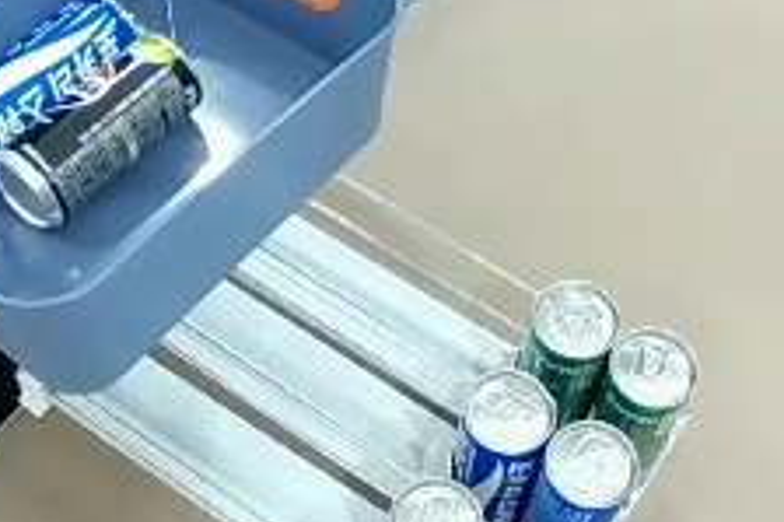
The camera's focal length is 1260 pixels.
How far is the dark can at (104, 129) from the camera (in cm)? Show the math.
Real span: about 11.8 cm
Opposite edges: (11, 208), (183, 63)
Apparent span = sqrt((183 - 11)^2 + (208 - 63)^2) = 225 px
Depth = focal length * real span / apparent span = 1260 * 11.8 / 225 = 66.1 cm
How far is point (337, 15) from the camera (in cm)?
69.5
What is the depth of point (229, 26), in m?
0.742
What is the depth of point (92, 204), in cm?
67.2
